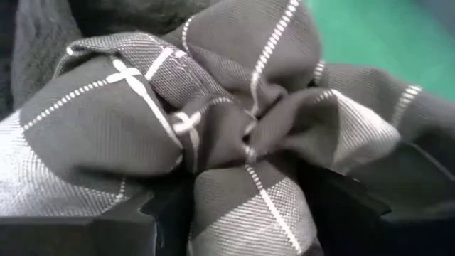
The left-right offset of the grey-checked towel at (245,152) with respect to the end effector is 0.5 centimeters to the left.
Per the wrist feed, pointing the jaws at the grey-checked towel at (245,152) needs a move up.
